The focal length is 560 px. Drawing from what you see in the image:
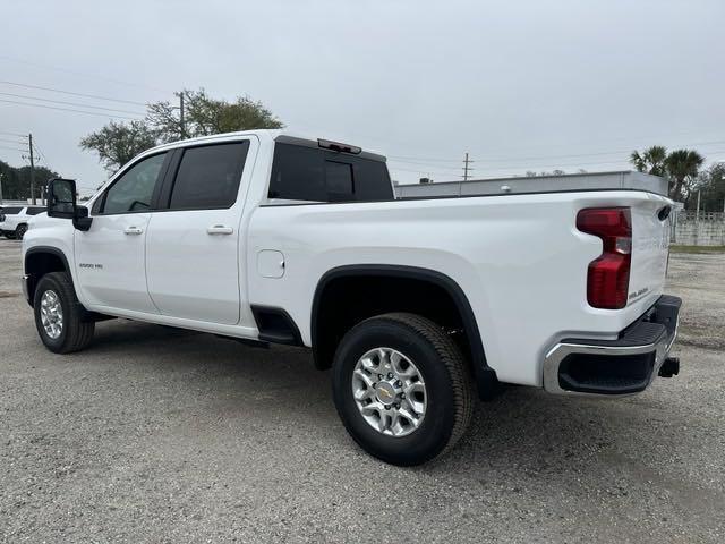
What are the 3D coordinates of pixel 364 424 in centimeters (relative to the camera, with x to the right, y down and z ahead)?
(1, 87, 316)

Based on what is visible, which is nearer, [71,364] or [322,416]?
[322,416]

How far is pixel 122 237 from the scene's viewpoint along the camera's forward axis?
456 centimetres

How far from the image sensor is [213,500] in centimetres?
276

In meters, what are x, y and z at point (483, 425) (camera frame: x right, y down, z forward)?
(0.82, 1.04, 3.76)

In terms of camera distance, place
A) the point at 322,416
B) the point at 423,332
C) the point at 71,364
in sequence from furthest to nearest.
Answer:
the point at 71,364
the point at 322,416
the point at 423,332

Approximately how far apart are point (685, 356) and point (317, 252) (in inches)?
169

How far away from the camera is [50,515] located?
8.57 ft

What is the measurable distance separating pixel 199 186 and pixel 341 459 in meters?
2.27

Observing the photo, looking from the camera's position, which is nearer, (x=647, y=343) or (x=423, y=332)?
(x=647, y=343)

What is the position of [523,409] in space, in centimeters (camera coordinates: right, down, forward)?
(118, 100, 405)

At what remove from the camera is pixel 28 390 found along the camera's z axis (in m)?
4.34

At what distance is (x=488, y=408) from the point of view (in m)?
4.08

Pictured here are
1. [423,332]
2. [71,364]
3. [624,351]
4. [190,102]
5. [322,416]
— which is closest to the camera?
[624,351]

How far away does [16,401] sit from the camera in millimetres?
4078

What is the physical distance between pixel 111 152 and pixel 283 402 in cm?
5433

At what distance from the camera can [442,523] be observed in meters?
2.58

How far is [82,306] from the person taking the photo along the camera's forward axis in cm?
520

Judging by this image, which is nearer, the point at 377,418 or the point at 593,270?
the point at 593,270

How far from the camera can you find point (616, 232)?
7.95 feet

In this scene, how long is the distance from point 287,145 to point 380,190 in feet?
4.05

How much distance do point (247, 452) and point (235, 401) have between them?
0.93m

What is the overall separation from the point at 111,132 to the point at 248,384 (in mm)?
54263
